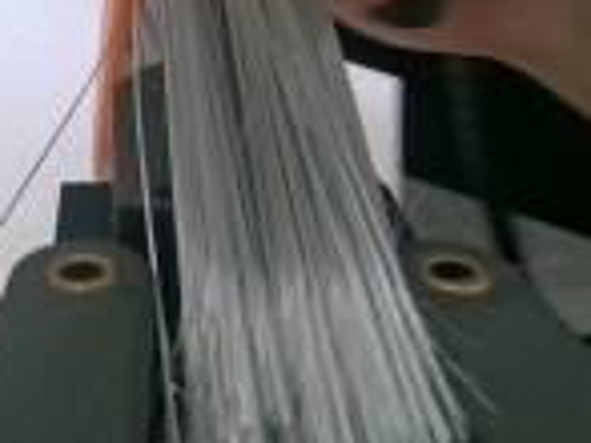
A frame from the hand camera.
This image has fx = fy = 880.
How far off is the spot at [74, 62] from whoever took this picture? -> 18.2 in
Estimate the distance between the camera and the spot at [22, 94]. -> 16.6 in
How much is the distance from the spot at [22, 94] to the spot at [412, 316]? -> 15.2 in
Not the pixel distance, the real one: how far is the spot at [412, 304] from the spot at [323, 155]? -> 0.6 in
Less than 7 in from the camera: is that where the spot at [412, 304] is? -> yes
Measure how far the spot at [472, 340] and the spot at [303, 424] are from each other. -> 0.6 in
